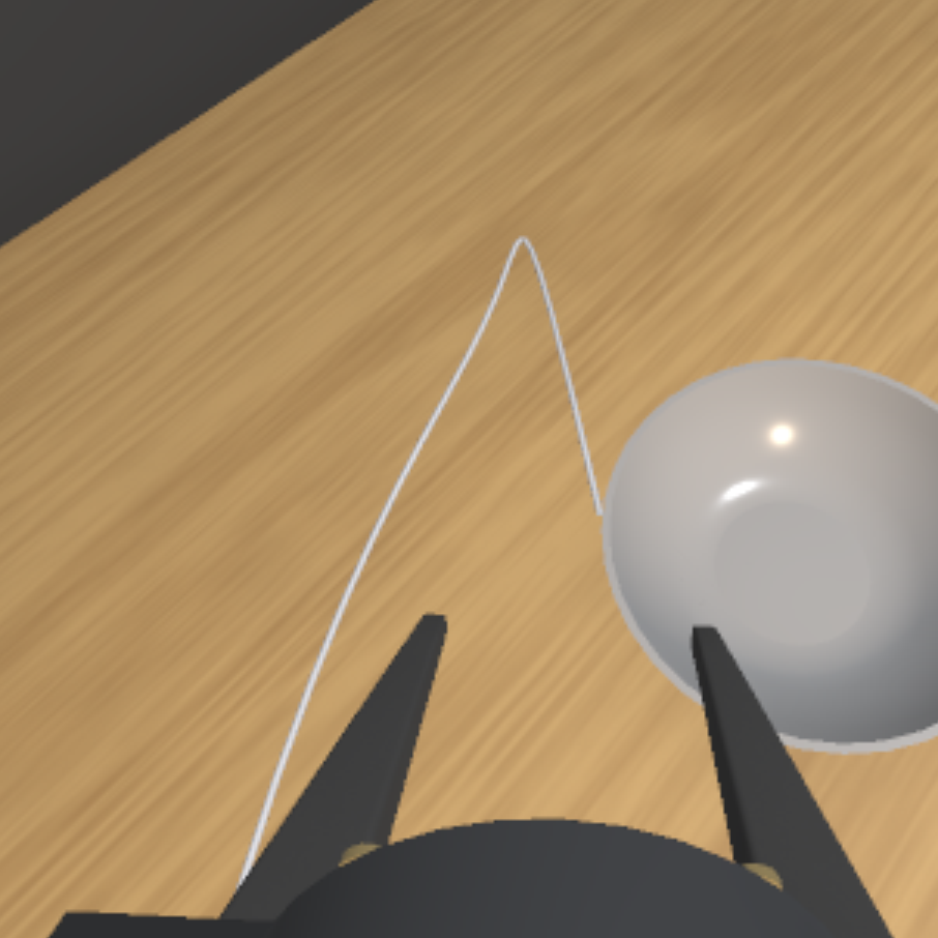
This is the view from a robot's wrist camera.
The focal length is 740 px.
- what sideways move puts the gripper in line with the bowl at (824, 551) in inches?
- 4.0 in right
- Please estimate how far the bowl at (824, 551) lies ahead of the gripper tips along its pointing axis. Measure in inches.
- 6.2 in
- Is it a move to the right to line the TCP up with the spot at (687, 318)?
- yes
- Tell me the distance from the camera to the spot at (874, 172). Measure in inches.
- 16.3 in
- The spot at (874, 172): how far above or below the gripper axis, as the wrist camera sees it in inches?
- 2.7 in up
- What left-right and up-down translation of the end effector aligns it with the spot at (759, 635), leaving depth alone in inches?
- 2.8 in right; 3.8 in down
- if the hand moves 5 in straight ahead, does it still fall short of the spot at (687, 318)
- yes
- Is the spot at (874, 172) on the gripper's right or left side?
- right
